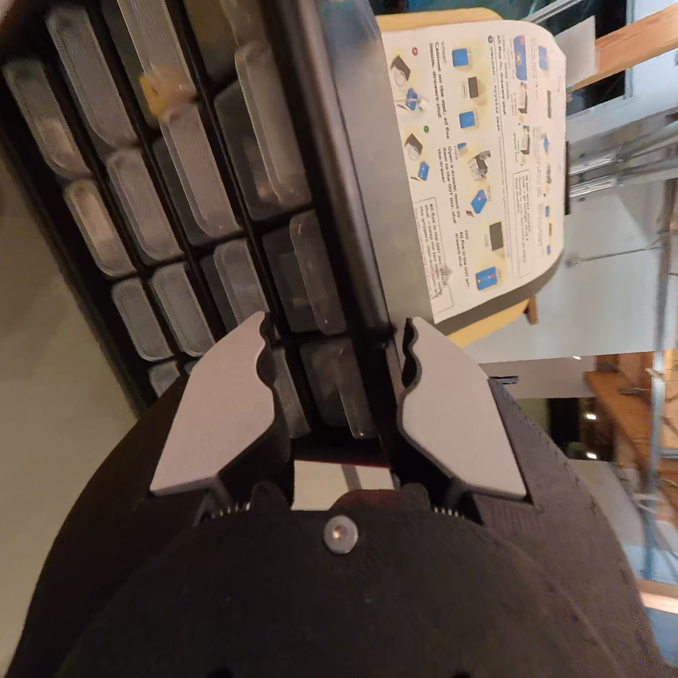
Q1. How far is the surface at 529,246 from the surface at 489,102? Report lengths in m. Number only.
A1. 0.175

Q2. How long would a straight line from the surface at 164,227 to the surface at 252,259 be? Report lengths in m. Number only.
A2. 0.058

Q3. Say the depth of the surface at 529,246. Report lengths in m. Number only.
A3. 0.375

